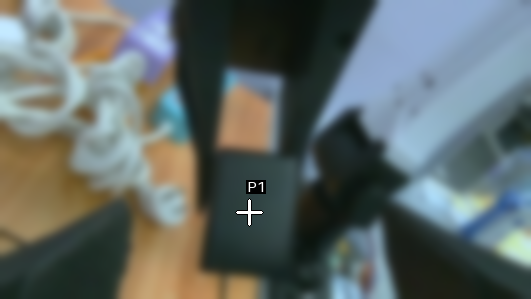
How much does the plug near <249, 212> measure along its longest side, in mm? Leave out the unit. 42
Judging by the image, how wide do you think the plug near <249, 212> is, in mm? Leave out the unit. 30
